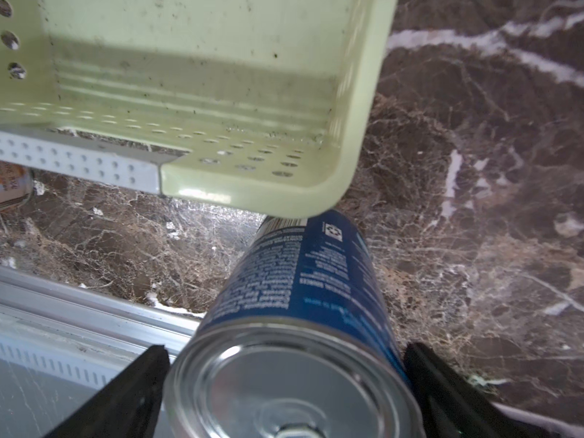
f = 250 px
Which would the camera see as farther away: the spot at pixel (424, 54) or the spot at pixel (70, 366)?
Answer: the spot at pixel (70, 366)
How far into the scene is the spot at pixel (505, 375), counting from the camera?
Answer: 19.5 cm
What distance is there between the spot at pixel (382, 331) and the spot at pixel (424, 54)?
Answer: 13.5 cm
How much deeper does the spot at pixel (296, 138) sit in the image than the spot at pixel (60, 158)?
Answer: 6.6 cm
